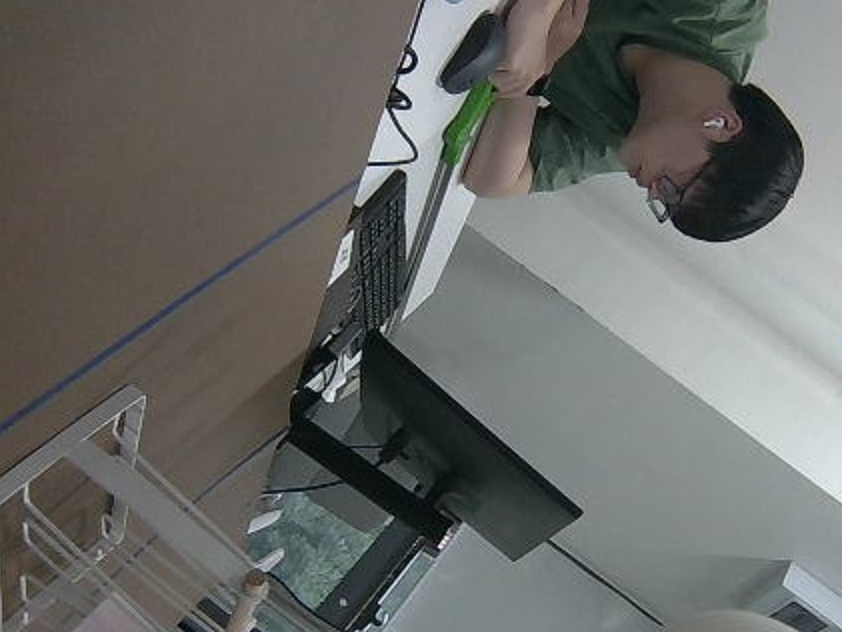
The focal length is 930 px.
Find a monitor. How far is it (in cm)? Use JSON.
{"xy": [469, 473], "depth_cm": 117.0}
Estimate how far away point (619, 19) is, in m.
1.335
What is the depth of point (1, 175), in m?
0.417
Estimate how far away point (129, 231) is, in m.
0.540
